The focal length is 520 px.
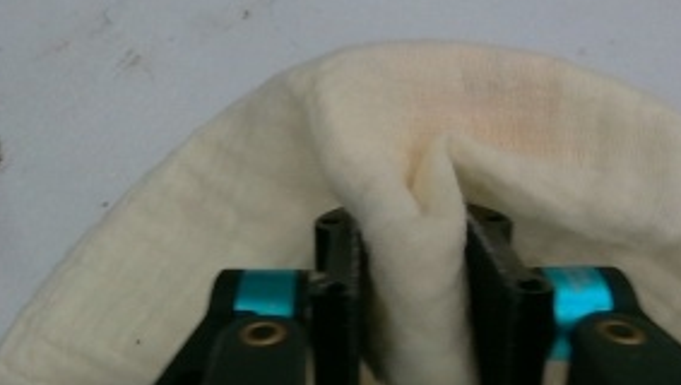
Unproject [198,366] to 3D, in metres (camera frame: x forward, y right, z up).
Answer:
(0.069, -0.019, -0.024)

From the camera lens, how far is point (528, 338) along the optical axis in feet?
0.237

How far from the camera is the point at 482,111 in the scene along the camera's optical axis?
0.454 feet

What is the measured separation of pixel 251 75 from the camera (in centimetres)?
22.0

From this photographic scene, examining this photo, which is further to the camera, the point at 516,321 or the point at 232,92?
the point at 232,92

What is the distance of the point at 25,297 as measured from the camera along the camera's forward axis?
18.1 centimetres

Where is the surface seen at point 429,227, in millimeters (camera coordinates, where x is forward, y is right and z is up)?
(93, 16, -6)

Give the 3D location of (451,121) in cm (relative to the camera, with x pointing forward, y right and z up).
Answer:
(13.7, 2.9, 1.8)

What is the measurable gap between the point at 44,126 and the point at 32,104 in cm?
1.7

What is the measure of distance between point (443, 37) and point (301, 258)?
0.117 metres

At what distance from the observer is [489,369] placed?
0.262 feet

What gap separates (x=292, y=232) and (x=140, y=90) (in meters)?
0.121

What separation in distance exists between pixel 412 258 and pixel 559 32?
0.154 metres

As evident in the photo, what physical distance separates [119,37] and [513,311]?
0.235 metres

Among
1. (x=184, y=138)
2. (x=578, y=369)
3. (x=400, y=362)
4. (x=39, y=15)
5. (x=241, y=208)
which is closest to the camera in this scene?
(x=578, y=369)

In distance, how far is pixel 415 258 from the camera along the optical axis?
9.0 cm

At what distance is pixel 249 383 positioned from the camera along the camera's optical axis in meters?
0.060

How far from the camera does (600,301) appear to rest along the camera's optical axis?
7.5cm

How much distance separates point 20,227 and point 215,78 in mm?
95

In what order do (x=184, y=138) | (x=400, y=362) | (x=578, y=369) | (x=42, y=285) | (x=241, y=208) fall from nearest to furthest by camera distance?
(x=578, y=369), (x=400, y=362), (x=241, y=208), (x=42, y=285), (x=184, y=138)

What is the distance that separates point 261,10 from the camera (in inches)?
9.54

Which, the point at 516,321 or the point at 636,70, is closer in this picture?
the point at 516,321

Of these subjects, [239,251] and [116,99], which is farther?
[116,99]
